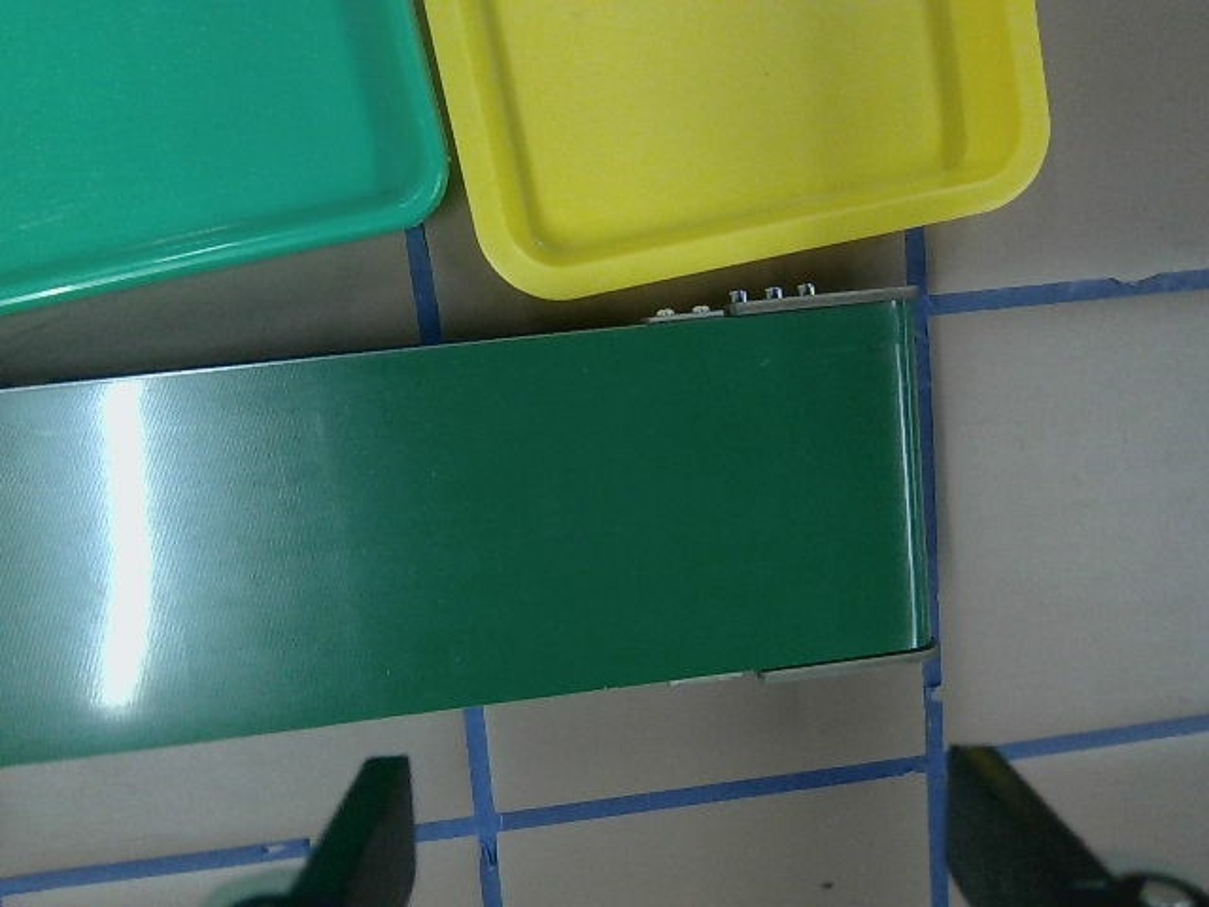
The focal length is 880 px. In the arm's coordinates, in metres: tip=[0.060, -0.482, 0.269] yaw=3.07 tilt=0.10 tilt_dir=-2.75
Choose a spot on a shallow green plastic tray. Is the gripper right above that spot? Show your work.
Shallow green plastic tray: at (182, 136)
Going straight down, the gripper lands at: (595, 561)
Error right in the image ~ -0.176 m
Error up in the image ~ 0.186 m
Image right, in the arm's axes = (cos(yaw), sin(yaw)) = (cos(3.07), sin(3.07)) = (-0.997, 0.072)
Image up, in the arm's axes = (-sin(yaw), cos(yaw)) = (-0.072, -0.997)
Move = error right * image right + error up * image up = -0.176 * (-0.997, 0.072) + 0.186 * (-0.072, -0.997) = (0.162, -0.198) m
Target = tip + move = (0.060, -0.482) + (0.162, -0.198) = (0.222, -0.680) m
Distance to move = sqrt(0.162**2 + (-0.198)**2) = 0.256 m
Lined up (within 0.02 m)? 0.256 >= 0.02, so no
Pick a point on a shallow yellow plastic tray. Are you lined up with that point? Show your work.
Shallow yellow plastic tray: at (645, 140)
Going straight down, the gripper lands at: (595, 561)
Error right in the image ~ 0.031 m
Error up in the image ~ 0.186 m
Image right, in the arm's axes = (cos(yaw), sin(yaw)) = (cos(3.07), sin(3.07)) = (-0.997, 0.072)
Image up, in the arm's axes = (-sin(yaw), cos(yaw)) = (-0.072, -0.997)
Move = error right * image right + error up * image up = 0.031 * (-0.997, 0.072) + 0.186 * (-0.072, -0.997) = (-0.044, -0.183) m
Target = tip + move = (0.060, -0.482) + (-0.044, -0.183) = (0.016, -0.665) m
Distance to move = sqrt((-0.044)**2 + (-0.183)**2) = 0.188 m
Lined up (within 0.02 m)? 0.188 >= 0.02, so no
